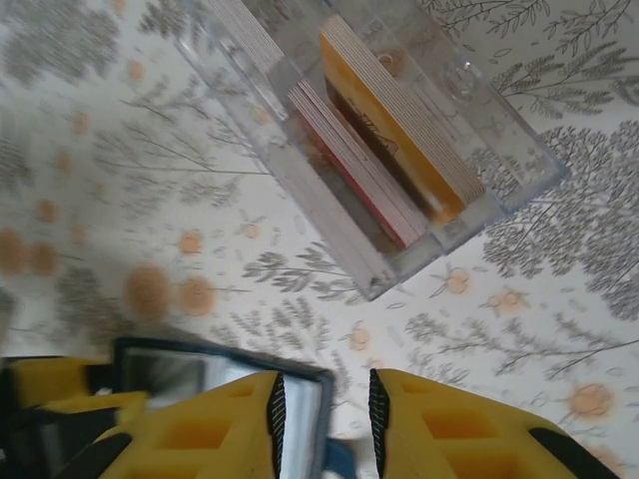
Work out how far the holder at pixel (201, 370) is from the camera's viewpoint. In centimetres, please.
About 26.9cm from the camera.
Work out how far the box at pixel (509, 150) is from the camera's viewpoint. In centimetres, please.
About 21.6cm from the camera.
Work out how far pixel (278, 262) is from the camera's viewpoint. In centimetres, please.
About 25.8cm from the camera.
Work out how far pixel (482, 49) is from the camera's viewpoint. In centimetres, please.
About 21.8cm from the camera.
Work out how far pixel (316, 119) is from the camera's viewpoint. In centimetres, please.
About 16.7cm from the camera.
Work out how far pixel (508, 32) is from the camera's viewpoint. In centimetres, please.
About 21.4cm from the camera.
